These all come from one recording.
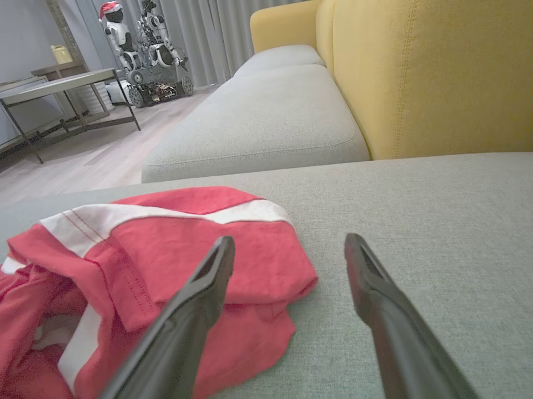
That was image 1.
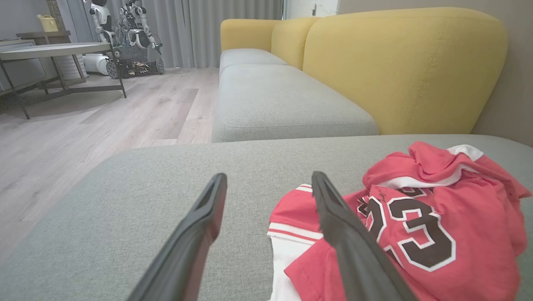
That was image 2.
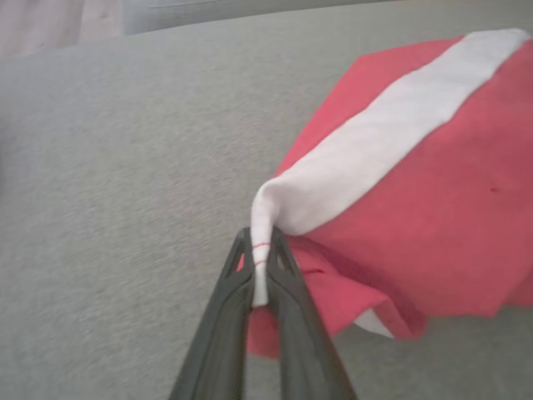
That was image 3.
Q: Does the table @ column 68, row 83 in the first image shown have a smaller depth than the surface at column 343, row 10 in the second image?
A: no
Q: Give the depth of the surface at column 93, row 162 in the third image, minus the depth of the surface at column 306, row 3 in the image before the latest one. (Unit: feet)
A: -7.2ft
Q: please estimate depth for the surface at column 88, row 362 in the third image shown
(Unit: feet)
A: 0.4ft
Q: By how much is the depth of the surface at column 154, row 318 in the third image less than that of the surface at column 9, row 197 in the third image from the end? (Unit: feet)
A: 4.8ft
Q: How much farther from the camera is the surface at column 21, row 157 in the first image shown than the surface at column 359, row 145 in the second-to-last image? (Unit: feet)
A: 6.2ft
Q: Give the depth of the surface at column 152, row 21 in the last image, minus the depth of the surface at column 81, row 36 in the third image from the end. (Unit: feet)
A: -9.5ft
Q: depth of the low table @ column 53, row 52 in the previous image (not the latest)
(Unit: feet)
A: 4.8ft
